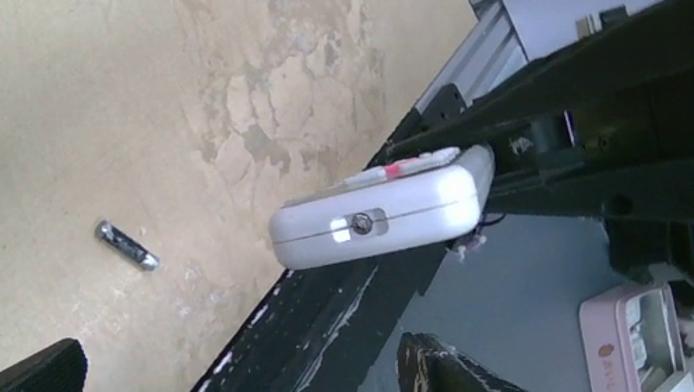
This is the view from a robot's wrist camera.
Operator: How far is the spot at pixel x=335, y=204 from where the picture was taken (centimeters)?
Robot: Maybe 14.9 cm.
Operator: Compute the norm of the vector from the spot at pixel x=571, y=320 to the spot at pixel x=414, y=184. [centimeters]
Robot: Looks like 71.6 cm.
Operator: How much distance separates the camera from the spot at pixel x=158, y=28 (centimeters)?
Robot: I'd say 40.2 cm.
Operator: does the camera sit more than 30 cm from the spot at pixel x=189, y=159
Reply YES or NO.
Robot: YES
